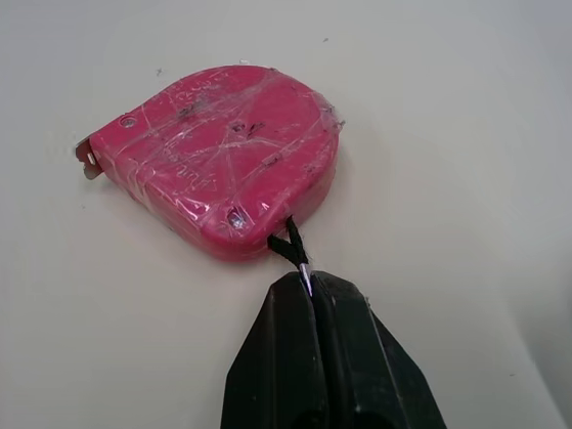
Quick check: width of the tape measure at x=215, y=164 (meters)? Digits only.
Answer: 0.062
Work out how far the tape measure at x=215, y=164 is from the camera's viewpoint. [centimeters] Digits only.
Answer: 10.8
